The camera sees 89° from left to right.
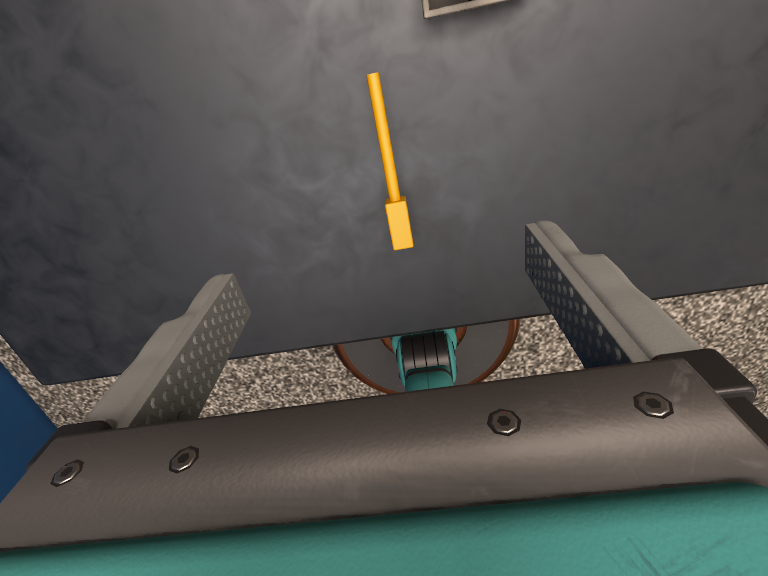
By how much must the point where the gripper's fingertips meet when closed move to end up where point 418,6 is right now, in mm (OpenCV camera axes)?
(43, -323, 307)

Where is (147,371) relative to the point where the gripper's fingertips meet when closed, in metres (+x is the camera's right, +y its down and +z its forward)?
(-0.062, 0.029, -0.046)

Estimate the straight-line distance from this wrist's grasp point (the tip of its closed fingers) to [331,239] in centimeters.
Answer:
46.6

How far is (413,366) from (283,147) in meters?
0.581

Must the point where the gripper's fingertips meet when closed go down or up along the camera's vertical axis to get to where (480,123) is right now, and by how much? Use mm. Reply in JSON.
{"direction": "up", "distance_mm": 212}

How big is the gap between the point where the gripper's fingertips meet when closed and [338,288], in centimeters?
50.3

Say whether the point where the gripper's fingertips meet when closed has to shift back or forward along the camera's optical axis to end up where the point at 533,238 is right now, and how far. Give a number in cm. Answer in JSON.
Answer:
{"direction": "back", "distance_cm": 1.9}

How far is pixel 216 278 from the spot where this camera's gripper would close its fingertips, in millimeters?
62

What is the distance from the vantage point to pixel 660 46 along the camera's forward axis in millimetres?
476

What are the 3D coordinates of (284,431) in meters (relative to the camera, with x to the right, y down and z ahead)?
(-0.016, 0.023, 0.064)

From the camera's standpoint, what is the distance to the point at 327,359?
1821 mm

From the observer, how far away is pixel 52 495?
0.202 ft

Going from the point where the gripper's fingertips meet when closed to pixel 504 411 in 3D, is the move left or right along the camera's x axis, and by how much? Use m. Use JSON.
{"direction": "right", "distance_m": 0.020}

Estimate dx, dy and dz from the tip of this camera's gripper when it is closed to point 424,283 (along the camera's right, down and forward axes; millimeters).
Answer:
(69, -1, 491)

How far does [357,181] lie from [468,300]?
268 millimetres

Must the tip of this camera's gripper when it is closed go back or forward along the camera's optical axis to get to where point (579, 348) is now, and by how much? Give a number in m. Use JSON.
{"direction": "back", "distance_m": 0.048}

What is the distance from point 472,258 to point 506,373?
1.380 meters

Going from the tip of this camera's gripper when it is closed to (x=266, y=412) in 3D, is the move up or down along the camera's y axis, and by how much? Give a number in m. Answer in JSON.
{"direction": "down", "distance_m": 0.028}

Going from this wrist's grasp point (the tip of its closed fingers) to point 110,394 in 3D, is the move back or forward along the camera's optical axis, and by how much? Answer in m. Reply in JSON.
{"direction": "back", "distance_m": 0.052}

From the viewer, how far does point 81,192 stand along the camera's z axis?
575mm
